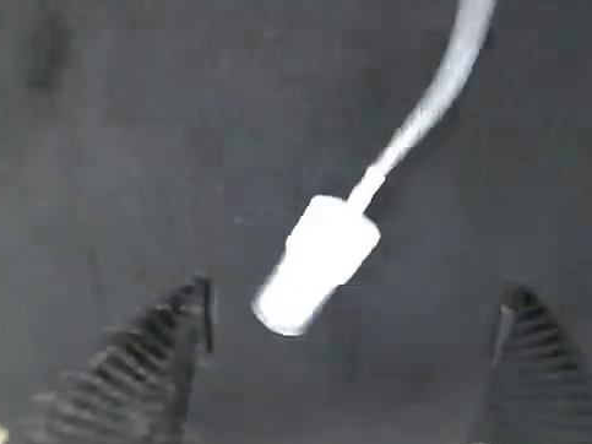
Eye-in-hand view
Could you check if the tube at (315, 263) is closer to the camera than 3 inches? -> No.
Estimate the distance between the camera and the spot at (20, 128). -> 6.2 inches.
Distance of the spot at (23, 84) from camera < 10 inches? -> Yes.
Out of the spot at (156, 385) and the spot at (140, 173), which one is the farther away? -> The spot at (140, 173).
What's the distance from my viewpoint to the spot at (255, 96)? -> 6.4 inches.
